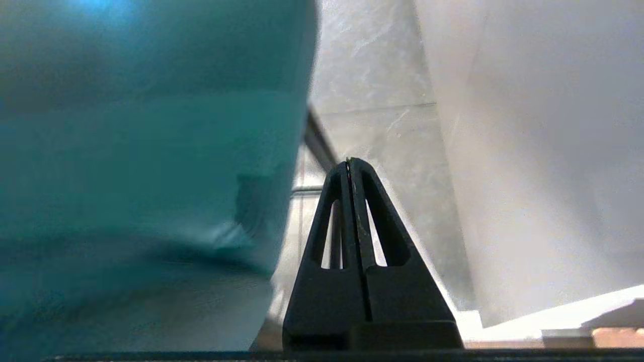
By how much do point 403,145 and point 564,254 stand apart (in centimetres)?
62.1

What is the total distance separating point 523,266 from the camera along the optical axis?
34.6 cm

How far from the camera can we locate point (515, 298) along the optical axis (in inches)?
14.77

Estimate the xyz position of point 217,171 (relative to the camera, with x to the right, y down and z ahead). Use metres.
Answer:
(-0.063, -0.007, 0.191)

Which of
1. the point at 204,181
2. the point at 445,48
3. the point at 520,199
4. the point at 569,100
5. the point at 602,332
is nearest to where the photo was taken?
the point at 204,181

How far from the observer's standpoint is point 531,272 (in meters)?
0.33

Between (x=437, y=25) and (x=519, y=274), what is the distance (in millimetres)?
547

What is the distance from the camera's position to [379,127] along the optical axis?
2.955 feet

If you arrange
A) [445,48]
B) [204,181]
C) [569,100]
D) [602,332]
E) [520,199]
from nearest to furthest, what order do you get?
[204,181] → [569,100] → [520,199] → [602,332] → [445,48]

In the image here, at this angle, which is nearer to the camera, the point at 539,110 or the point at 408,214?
the point at 539,110

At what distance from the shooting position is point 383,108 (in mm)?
928

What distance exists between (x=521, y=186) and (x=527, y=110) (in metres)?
0.08

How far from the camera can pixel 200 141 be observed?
0.20 meters

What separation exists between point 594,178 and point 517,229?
0.15m

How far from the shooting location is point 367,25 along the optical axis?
1.11m

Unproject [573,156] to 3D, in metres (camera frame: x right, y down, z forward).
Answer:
(0.183, -0.019, 0.237)

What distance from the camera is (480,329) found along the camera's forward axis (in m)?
0.63

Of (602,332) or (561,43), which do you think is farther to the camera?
(602,332)

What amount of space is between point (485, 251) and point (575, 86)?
1.021 ft

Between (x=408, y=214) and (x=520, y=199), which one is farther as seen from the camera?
(x=408, y=214)

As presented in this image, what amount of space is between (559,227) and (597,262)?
5.1 cm

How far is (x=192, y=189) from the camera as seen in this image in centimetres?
18.5

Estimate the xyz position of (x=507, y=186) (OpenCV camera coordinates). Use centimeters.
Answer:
(21.1, 0.4, 37.5)
